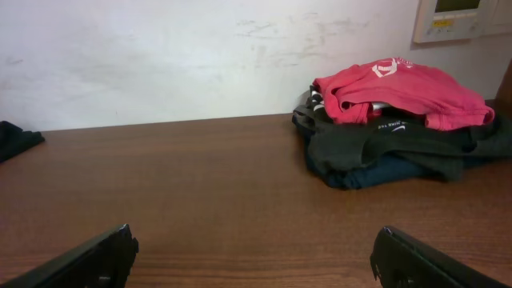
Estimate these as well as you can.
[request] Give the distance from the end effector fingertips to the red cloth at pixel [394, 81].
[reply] 37.9 cm.
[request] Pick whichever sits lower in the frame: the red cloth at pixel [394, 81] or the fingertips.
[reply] The fingertips.
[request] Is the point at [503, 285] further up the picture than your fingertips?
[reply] No.
